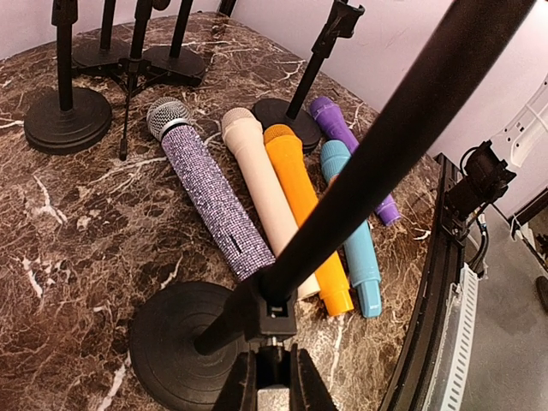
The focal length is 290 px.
[request] Left or right: in which direction does the mint microphone at pixel x=360, y=256 need to move to be horizontally centred, with the camera kept still?
[reply] left
[request] Going by the photo, to move the mint microphone at pixel x=360, y=256 to where the stand at pixel x=271, y=111 is, would you go right or left?
[reply] left
[request] The mint microphone at pixel x=360, y=256 remains still. In the picture, must the stand at pixel x=271, y=111 travel down or up to get to it?
[reply] down
